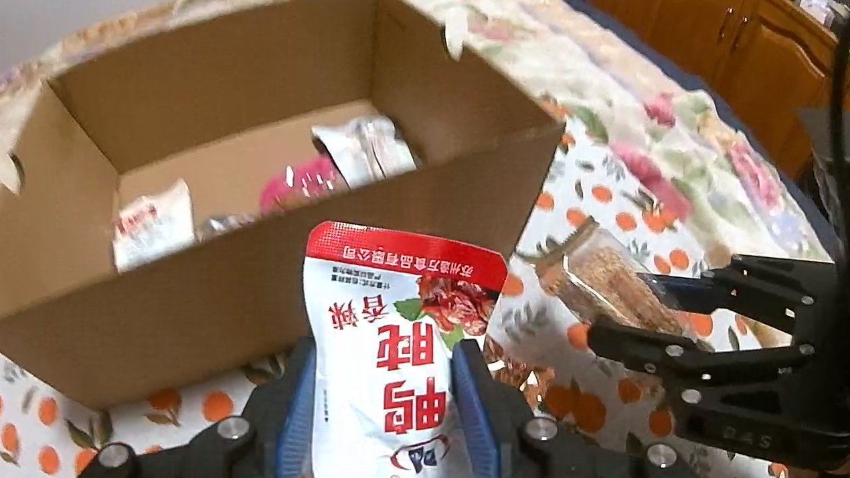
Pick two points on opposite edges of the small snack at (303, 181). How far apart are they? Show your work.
Real size ≈ 5.9 cm
Edge pixels: (260, 198), (336, 169)
Size in the image = sqrt((336 - 260)^2 + (198 - 169)^2) = 81 px
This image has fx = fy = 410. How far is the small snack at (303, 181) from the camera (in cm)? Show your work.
Distance = focal length * real size / size in the image = 410 * 5.9 / 81 = 29.9 cm
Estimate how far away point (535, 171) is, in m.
0.21
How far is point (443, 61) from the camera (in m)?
0.27
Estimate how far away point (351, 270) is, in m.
0.13
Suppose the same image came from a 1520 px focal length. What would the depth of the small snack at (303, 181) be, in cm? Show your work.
Distance = focal length * real size / size in the image = 1520 * 5.9 / 81 = 110.7 cm
